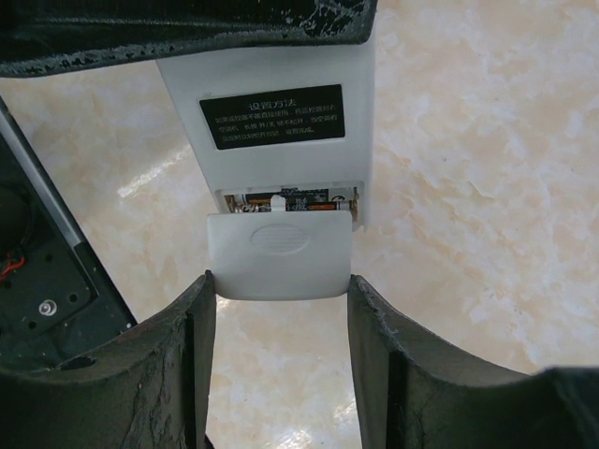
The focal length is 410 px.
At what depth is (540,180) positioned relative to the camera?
0.35 m

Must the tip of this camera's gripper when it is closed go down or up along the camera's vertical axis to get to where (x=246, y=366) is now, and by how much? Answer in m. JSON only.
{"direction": "down", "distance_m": 0.097}

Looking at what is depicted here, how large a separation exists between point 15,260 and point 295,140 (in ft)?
1.06

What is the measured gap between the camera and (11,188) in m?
0.34

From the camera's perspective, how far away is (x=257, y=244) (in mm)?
140

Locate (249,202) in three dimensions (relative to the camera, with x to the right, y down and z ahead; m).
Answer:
(-0.017, -0.007, 0.135)

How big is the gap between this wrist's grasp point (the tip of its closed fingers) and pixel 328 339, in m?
0.21

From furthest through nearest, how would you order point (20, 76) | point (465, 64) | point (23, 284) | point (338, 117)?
point (465, 64)
point (23, 284)
point (338, 117)
point (20, 76)

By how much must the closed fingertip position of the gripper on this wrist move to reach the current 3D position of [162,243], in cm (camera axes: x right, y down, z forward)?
(-11.2, -0.5, 19.7)

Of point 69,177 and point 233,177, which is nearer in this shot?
point 233,177

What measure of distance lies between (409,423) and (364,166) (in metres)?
0.07

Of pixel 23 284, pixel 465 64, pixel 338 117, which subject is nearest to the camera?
pixel 338 117

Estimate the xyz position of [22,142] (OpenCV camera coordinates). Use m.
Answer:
(-0.244, -0.072, 0.352)

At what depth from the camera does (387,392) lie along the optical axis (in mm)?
82

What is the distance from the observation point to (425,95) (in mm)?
359

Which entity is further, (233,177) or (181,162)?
(181,162)

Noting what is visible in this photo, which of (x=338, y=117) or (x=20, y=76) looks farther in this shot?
(x=338, y=117)

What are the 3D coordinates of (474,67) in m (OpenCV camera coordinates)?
(0.156, -0.140, 0.362)

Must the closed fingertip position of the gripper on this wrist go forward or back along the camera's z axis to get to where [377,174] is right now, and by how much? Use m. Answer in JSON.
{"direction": "forward", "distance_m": 0.204}

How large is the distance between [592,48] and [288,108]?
1.296 feet

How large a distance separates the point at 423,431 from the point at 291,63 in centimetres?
7.8

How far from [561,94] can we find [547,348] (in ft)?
0.73

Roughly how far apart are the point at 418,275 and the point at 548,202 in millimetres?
131

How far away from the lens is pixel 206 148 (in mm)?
115

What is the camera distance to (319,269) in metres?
0.14

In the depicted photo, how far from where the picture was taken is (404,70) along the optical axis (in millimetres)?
361

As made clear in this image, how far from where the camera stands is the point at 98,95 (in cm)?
35.7
